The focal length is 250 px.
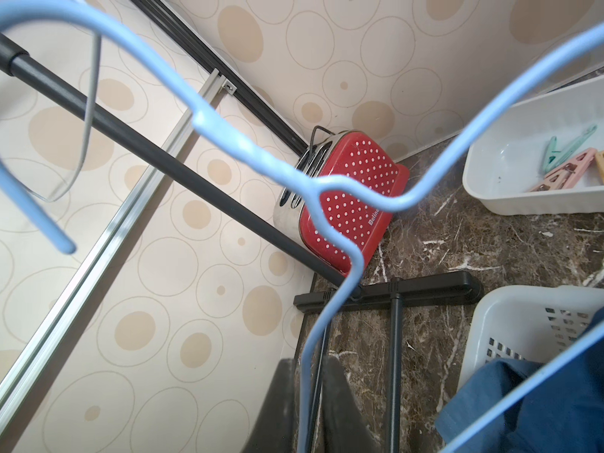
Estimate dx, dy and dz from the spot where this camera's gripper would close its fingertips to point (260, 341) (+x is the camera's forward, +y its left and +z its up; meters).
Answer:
(0.479, 0.094, -0.193)

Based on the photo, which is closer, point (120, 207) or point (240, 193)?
point (120, 207)

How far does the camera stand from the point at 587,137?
33.9cm

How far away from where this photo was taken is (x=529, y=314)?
9.39 inches

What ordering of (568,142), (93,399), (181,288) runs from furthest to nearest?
(181,288), (93,399), (568,142)

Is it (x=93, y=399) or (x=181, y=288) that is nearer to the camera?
(x=93, y=399)

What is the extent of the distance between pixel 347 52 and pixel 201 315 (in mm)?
589

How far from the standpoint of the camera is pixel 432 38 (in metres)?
0.466

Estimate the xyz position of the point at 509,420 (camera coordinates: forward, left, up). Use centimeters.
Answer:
(21.0, -17.6, -15.4)

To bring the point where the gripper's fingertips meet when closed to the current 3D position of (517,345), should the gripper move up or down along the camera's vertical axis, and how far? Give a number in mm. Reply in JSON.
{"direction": "down", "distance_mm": 66}

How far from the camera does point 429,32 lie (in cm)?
45.9

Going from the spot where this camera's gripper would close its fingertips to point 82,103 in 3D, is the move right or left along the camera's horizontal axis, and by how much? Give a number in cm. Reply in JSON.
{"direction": "left", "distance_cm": 22.0}

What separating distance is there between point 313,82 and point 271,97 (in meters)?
0.126

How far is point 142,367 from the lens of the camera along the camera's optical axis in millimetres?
435

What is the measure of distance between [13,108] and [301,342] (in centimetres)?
63.5

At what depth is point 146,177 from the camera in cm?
46.4

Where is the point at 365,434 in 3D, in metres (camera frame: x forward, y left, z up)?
(0.061, -0.016, -0.047)

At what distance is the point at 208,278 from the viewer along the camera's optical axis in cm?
53.4

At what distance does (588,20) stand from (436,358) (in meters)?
0.548

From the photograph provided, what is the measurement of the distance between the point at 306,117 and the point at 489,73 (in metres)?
0.408

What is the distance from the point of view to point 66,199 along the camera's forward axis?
16.33 inches

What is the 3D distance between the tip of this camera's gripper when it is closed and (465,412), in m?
0.213

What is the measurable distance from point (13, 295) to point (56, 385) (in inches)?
5.17

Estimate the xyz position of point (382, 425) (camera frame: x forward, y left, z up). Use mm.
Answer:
(370, -120, -274)

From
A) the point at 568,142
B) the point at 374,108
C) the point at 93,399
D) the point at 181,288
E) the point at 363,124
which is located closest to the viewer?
the point at 568,142

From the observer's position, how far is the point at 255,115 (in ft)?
2.279
